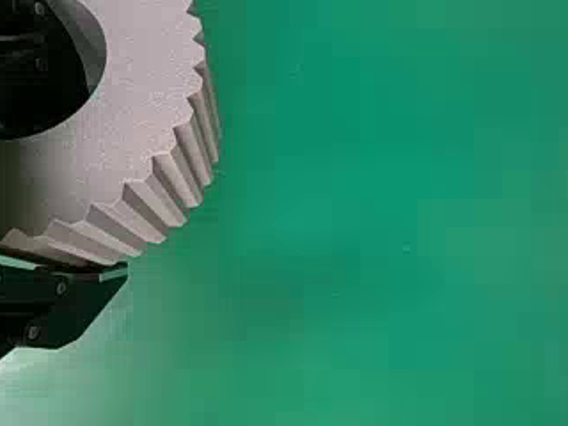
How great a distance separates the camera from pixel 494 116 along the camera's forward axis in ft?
1.049

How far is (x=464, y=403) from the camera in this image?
0.359m

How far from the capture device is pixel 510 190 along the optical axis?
13.25 inches

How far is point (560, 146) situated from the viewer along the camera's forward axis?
354 millimetres

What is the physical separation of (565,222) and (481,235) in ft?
0.384

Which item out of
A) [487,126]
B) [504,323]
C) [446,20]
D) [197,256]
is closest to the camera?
[197,256]

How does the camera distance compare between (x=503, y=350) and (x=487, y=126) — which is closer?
(x=487, y=126)

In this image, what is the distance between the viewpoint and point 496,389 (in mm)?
375

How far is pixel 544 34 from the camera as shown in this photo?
32.2 centimetres

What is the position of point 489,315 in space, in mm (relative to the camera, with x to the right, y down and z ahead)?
(190, 95, 352)

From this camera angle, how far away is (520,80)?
1.062 ft

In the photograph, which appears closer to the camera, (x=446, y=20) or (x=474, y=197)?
(x=446, y=20)

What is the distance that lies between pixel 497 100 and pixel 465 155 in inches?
2.14

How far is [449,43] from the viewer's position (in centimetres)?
29.1

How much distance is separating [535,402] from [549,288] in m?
0.131

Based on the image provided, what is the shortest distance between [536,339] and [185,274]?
1.192ft

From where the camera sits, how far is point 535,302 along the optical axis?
1.241 ft

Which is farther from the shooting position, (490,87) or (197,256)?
(490,87)

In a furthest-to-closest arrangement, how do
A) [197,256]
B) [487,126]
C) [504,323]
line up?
1. [504,323]
2. [487,126]
3. [197,256]

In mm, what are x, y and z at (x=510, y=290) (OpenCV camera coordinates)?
(213, 73, 358)

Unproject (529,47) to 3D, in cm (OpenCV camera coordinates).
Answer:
(20.5, -13.9, 31.8)

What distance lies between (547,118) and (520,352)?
0.753 feet

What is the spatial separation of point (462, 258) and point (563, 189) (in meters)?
0.135
